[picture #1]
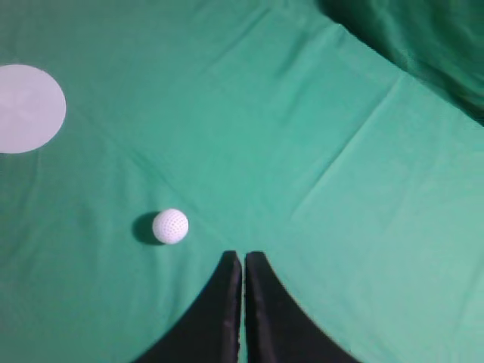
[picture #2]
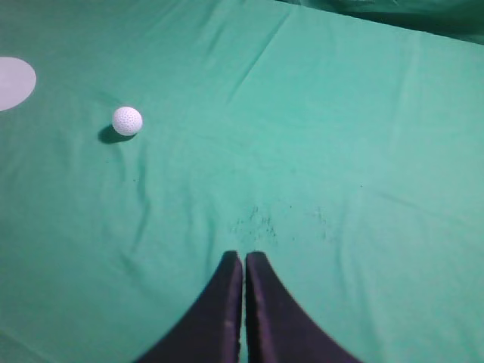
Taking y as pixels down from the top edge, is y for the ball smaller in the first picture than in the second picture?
no
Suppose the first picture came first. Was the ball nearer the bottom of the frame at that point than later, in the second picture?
yes
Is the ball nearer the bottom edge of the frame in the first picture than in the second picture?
yes
